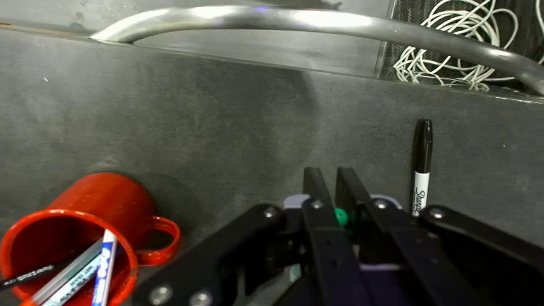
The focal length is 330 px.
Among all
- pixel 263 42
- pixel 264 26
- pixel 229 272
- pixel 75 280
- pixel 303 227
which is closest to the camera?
pixel 229 272

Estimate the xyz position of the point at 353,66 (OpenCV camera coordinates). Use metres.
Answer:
(0.281, -0.300, 1.136)

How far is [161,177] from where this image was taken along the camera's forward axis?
29.7 centimetres

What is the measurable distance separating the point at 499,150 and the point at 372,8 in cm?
92.4

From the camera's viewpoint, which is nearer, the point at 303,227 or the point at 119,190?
the point at 303,227

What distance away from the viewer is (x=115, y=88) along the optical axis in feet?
0.887

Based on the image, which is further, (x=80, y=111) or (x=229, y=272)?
(x=80, y=111)

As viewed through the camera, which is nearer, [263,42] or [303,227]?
[303,227]

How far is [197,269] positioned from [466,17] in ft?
4.275

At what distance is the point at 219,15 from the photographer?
335 millimetres

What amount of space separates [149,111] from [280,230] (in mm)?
204

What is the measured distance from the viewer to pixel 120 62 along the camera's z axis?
0.264 metres

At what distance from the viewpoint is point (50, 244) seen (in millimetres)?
262

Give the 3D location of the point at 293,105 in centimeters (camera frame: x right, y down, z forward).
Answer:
(1.9, -4.1, 28.5)

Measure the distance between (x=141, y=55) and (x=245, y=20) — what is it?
12.1 centimetres

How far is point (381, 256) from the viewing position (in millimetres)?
111

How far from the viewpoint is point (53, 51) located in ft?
0.849

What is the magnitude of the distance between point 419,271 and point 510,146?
298 mm

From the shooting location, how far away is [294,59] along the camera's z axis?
1.110 metres

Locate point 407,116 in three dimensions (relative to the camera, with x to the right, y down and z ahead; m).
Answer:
(0.123, -0.033, 0.296)

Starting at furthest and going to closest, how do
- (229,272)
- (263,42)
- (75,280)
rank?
(263,42) → (75,280) → (229,272)

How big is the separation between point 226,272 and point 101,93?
0.235 meters

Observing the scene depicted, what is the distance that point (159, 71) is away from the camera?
0.269 m
